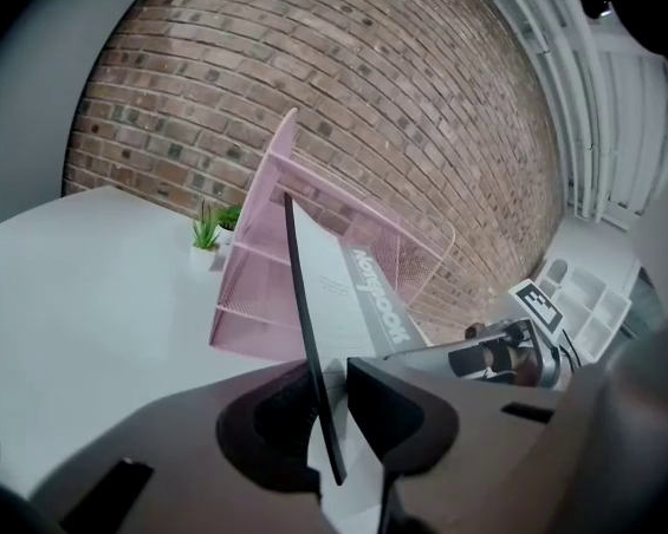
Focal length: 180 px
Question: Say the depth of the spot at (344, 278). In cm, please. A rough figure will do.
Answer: 15 centimetres

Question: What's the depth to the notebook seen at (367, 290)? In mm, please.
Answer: 152 millimetres

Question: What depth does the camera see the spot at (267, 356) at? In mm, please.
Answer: 233 millimetres

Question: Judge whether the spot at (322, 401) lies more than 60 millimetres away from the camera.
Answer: yep

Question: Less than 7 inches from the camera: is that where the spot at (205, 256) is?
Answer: nope

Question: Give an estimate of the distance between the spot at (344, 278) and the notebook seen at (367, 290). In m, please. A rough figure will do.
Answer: 0.02 metres

